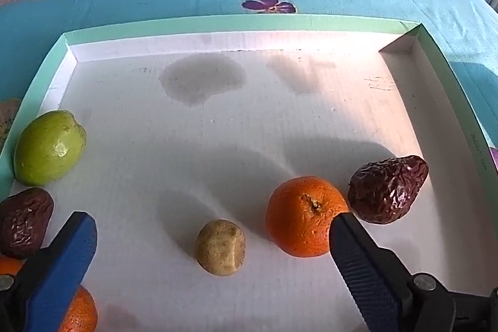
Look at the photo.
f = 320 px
### If the dark wrinkled fruit seen at (383,190) drifted to the left in the image, would it gain clearance from the green fruit seen at (49,147)?
No

### If a robot mixed up left and right and fetched what it thought was the right one of the dark wrinkled fruit seen at (383,190) and the green fruit seen at (49,147) in this image, which would it bring, the dark wrinkled fruit seen at (383,190) or the green fruit seen at (49,147)?
The green fruit

